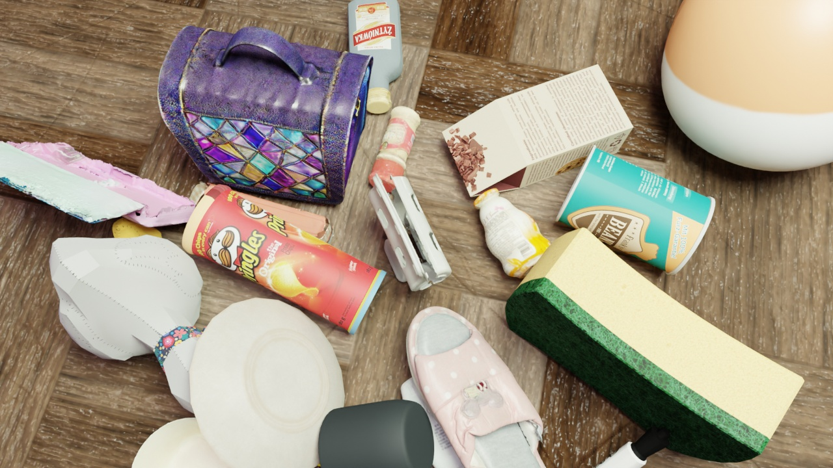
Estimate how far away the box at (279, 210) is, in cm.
73.9
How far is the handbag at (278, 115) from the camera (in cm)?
67.6
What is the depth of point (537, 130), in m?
0.711
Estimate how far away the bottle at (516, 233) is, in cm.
71.0
